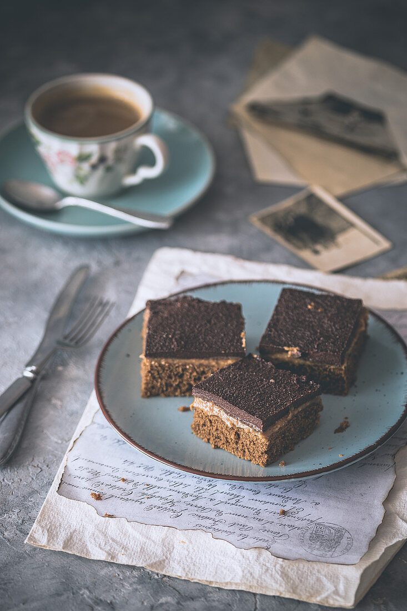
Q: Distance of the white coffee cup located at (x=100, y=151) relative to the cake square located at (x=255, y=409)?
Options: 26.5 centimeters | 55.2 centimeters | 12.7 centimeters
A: 26.5 centimeters
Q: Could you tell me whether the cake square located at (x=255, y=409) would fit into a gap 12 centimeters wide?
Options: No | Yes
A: Yes
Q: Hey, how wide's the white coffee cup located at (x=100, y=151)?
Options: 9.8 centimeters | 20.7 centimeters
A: 9.8 centimeters
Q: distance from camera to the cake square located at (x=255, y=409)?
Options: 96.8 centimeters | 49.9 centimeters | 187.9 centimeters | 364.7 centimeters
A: 49.9 centimeters
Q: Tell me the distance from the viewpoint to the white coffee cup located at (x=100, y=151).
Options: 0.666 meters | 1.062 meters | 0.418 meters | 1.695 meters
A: 0.666 meters
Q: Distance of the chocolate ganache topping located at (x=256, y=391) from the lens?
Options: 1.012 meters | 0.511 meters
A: 0.511 meters
